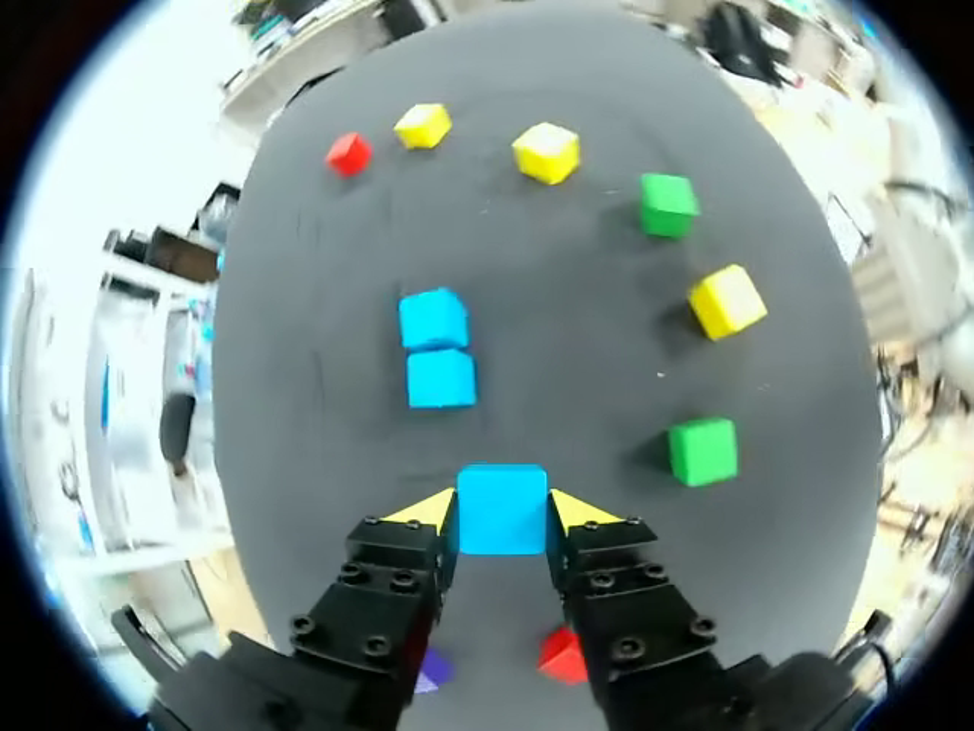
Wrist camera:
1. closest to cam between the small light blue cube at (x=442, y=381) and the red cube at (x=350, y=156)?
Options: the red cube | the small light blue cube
the small light blue cube
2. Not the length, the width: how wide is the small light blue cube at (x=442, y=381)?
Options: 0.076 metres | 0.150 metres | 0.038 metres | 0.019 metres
0.038 metres
